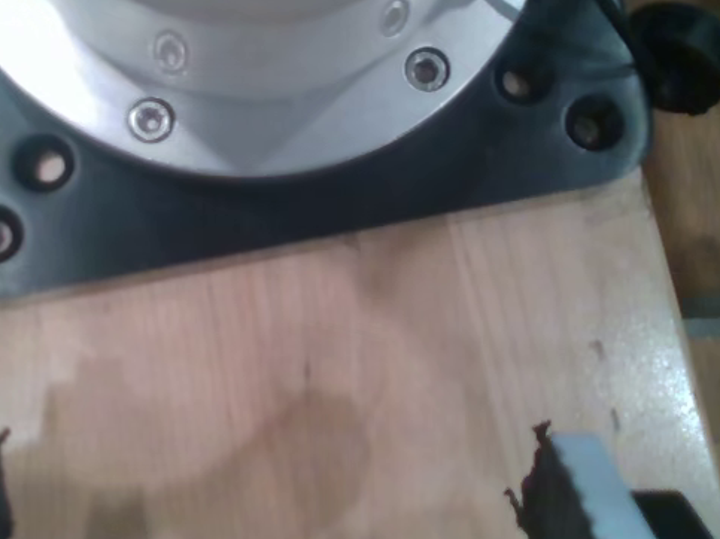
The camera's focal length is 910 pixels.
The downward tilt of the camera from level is 82 deg.
